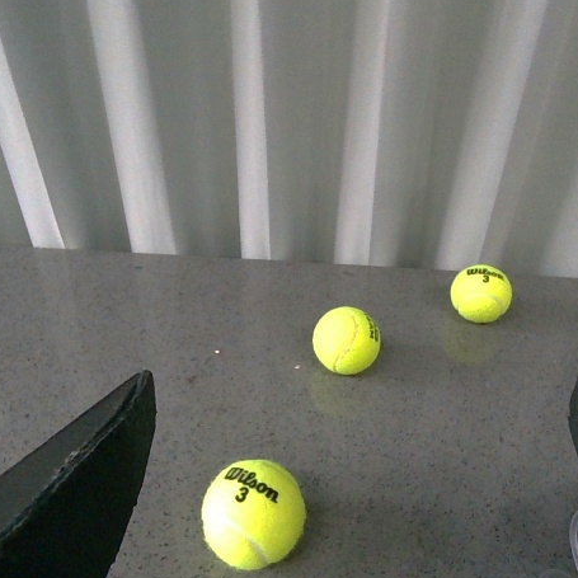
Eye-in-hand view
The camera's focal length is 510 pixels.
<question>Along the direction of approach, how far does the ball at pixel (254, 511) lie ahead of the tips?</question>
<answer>5in</answer>
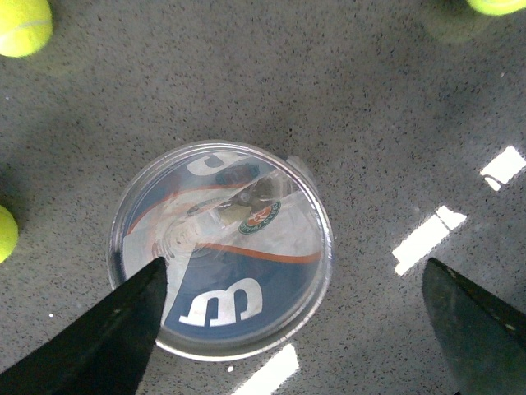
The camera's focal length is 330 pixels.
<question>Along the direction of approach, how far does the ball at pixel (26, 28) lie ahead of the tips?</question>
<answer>9in</answer>
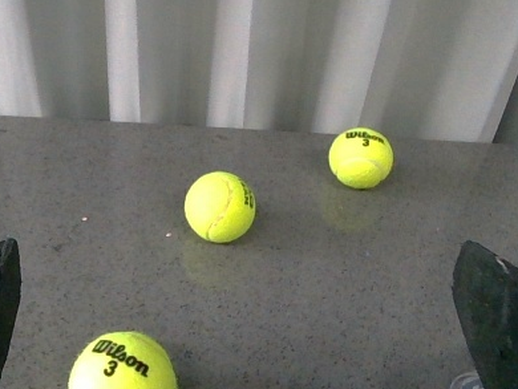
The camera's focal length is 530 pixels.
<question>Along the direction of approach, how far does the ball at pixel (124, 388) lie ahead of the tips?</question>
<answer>5in</answer>
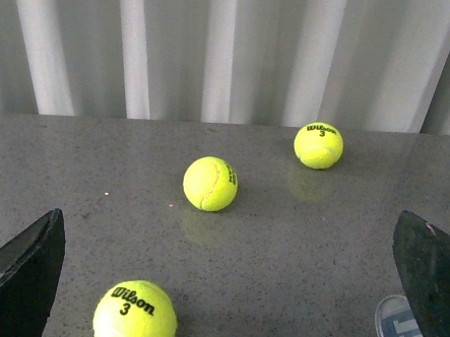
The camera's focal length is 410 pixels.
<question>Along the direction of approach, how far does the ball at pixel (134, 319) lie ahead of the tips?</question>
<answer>5in</answer>
